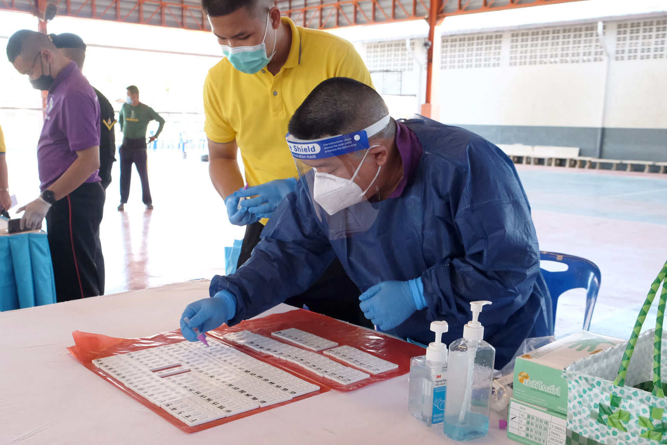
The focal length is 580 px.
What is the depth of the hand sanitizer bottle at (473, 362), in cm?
102.3
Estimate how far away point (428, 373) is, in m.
1.056
